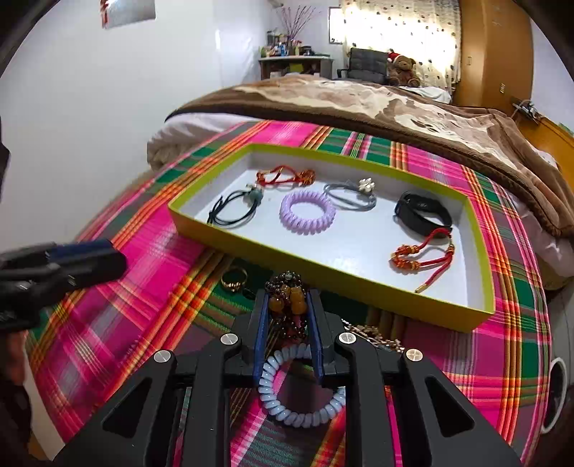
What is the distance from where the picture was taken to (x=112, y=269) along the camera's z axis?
9.7 centimetres

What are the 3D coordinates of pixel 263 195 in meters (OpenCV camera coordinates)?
(-0.023, -0.048, 0.232)

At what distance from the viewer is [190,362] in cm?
6.7

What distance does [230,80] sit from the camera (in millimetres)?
1614

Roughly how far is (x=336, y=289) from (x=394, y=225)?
9.9 cm

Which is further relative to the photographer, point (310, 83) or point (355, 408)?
point (310, 83)

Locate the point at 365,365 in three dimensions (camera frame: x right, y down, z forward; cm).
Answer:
(2.7, 4.1, 6.2)

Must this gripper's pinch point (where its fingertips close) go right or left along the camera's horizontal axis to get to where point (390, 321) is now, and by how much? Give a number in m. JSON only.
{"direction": "right", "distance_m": 0.072}

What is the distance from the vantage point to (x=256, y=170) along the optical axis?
0.895 feet

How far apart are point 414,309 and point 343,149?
0.27 meters

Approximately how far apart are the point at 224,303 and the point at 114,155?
1.39m

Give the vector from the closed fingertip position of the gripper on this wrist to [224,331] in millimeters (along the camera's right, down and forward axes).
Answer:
(-42, 24, 7)

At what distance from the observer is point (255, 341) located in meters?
0.08

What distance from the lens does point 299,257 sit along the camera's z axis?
0.14 meters

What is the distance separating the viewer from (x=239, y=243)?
15.6 centimetres

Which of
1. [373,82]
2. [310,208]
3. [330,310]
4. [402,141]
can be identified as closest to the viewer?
[330,310]

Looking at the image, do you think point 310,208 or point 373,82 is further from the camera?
point 373,82

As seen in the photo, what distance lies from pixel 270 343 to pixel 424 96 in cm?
240.9

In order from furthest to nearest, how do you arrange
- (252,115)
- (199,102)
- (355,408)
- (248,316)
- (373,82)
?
(373,82) > (199,102) > (252,115) > (248,316) > (355,408)

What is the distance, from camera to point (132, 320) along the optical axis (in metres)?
0.14

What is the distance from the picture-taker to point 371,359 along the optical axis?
0.07 meters

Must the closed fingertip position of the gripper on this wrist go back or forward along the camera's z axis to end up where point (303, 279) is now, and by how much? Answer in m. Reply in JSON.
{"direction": "forward", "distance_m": 0.026}

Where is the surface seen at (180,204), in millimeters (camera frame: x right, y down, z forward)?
(-100, -35, 194)

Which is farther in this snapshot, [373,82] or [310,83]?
[373,82]

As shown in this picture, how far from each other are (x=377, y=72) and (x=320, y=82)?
1.02 meters

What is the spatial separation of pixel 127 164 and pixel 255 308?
1476 millimetres

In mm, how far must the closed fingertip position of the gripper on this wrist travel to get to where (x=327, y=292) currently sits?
38
